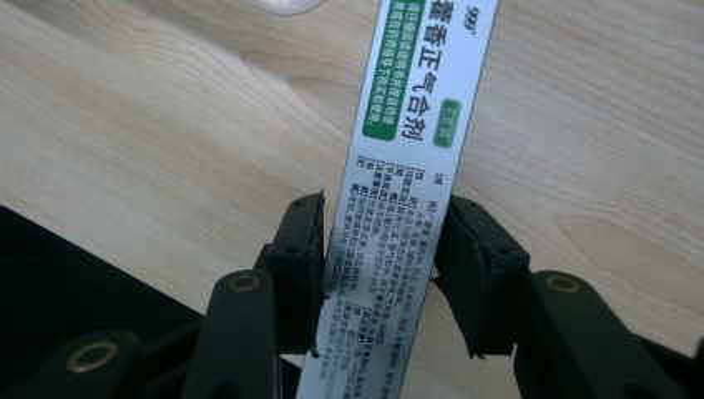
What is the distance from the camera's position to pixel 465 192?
0.589 ft

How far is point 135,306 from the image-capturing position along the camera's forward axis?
0.855ft

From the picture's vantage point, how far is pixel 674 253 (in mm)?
174

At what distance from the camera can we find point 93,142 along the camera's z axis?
0.19 m

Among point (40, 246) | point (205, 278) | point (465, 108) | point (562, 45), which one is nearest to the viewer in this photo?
point (465, 108)

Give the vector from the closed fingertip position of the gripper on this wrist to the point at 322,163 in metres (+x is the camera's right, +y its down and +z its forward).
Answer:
(-0.023, -0.025, 0.071)

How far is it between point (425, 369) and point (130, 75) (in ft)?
0.72

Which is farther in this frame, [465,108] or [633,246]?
[633,246]

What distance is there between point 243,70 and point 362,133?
12.2 cm

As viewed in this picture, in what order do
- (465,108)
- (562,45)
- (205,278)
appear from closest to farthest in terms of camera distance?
(465,108)
(562,45)
(205,278)

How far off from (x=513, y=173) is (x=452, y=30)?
0.12 metres

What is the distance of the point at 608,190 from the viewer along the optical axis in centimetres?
17.4

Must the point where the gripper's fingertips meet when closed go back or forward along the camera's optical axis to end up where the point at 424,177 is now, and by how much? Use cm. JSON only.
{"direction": "back", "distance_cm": 2.6}

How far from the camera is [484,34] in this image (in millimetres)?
79

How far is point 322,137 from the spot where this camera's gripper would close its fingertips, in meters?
0.08

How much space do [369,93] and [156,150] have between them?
149mm

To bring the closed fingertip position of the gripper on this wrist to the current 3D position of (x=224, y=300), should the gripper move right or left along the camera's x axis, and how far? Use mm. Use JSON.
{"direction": "left", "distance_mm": 31}

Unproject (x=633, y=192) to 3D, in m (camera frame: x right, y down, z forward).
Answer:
(0.136, -0.003, 0.173)

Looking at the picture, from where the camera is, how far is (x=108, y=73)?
0.19m

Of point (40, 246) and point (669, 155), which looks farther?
point (40, 246)

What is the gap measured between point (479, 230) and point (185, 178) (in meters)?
0.16

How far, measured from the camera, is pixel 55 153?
0.20 metres

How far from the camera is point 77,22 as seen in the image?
0.19 m

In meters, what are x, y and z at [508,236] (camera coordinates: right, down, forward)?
(0.035, 0.008, 0.079)

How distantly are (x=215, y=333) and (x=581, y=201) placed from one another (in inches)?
7.09

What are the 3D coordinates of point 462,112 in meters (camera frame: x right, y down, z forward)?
(0.026, -0.020, 0.083)

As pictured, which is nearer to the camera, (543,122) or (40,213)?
(543,122)
